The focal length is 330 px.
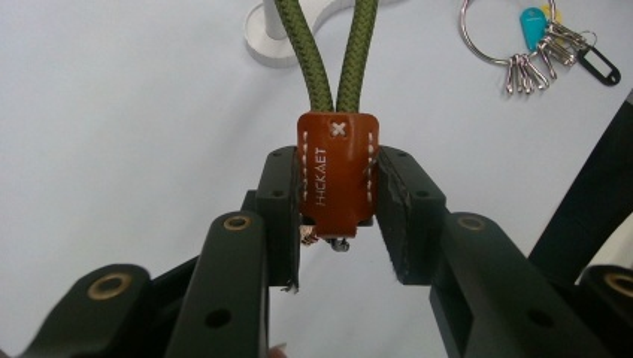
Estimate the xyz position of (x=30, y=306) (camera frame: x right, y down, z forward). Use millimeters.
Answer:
(-203, 90, 229)

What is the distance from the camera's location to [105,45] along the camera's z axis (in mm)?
271

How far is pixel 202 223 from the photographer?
25.0 centimetres

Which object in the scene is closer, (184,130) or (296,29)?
(296,29)

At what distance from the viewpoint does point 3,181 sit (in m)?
0.244

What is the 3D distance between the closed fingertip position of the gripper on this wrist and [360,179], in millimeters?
13

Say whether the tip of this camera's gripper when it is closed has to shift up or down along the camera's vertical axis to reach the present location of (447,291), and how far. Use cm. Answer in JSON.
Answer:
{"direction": "down", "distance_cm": 3.0}

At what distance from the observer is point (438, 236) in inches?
3.07

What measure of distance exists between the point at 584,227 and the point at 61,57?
0.519m

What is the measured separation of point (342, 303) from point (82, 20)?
319mm

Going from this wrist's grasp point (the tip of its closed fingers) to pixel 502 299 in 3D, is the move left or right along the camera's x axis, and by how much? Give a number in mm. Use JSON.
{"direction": "right", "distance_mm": 27}

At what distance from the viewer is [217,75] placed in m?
0.274

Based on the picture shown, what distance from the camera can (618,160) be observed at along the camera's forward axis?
0.346 m

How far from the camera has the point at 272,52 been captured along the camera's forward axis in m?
0.270

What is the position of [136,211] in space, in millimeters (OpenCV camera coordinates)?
(-138, 24, 247)

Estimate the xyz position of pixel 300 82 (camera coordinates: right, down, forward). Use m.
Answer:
(-0.014, -0.083, 0.279)

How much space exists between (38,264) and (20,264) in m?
0.012

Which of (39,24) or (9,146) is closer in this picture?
(9,146)

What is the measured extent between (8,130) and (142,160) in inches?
4.15

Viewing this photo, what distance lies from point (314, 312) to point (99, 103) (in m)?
0.239

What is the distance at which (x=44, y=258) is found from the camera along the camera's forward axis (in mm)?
235

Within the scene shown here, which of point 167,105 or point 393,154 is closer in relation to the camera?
point 393,154

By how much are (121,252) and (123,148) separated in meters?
0.081

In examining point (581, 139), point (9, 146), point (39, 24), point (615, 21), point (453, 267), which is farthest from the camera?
point (615, 21)

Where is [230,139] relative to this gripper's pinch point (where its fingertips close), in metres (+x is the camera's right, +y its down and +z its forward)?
(-0.075, -0.028, 0.157)

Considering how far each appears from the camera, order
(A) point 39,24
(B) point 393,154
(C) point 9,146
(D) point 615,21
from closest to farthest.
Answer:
(B) point 393,154 → (C) point 9,146 → (A) point 39,24 → (D) point 615,21

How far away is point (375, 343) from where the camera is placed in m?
0.244
